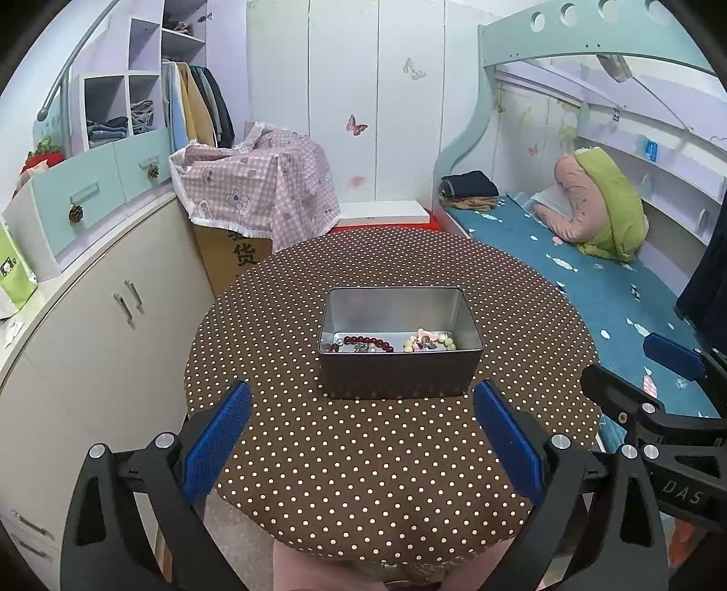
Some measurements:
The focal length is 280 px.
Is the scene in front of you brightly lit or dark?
Brightly lit

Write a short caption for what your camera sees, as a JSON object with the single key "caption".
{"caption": "An open box holding beaded bracelets on a dotted tablecloth in a bedroom"}

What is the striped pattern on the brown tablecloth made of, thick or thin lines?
Neither; it has white polka dots.

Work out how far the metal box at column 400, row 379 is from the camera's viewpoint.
approximately 0.248 metres

